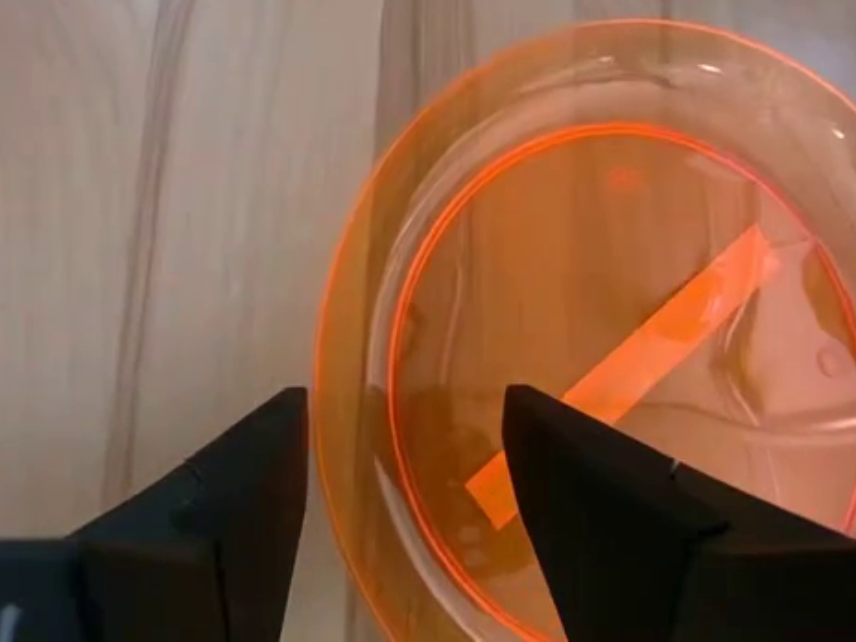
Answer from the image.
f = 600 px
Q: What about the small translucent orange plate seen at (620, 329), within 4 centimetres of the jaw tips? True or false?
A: False
